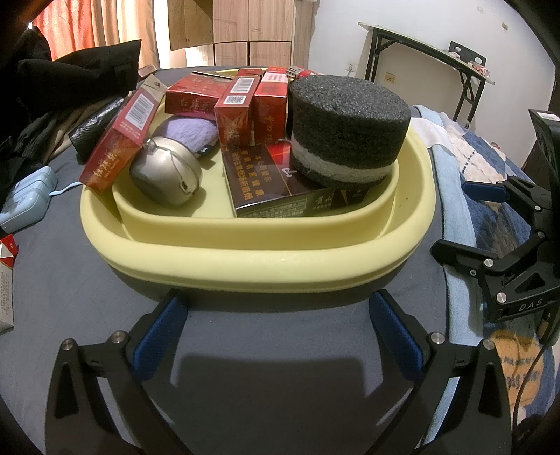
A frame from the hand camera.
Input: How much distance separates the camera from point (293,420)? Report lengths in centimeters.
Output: roughly 8.0 centimeters
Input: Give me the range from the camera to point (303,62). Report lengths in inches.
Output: roughly 55.5 inches
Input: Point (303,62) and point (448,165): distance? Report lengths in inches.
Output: roughly 72.6 inches
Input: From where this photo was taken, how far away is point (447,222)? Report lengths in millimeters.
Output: roughly 159 millimeters
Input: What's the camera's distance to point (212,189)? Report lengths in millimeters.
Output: roughly 147 millimeters
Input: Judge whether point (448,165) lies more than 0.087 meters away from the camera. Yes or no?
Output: yes
